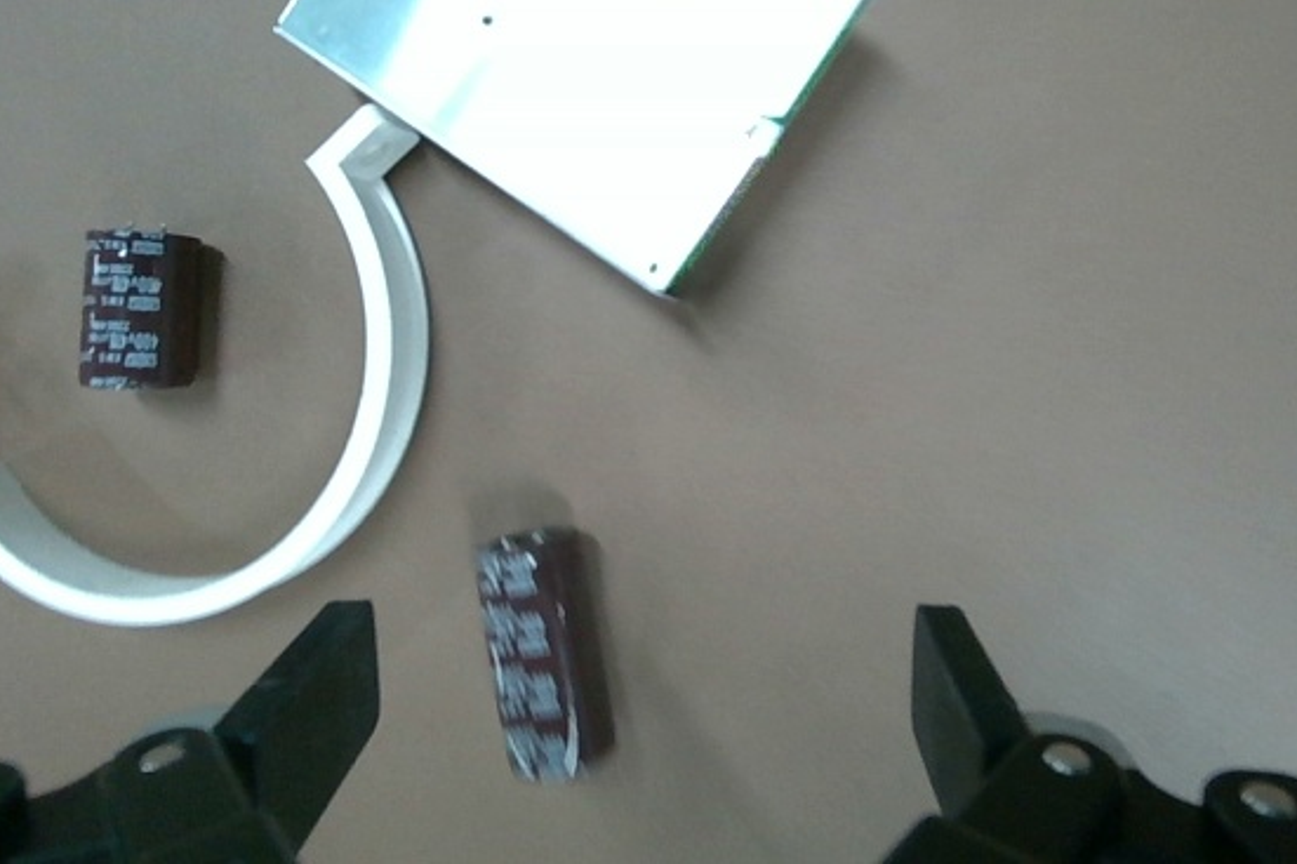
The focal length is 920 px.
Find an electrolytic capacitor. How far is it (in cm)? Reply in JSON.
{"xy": [540, 648], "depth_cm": 24.4}
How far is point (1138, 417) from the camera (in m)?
0.249
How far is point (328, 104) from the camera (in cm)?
28.3
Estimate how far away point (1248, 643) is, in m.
0.244
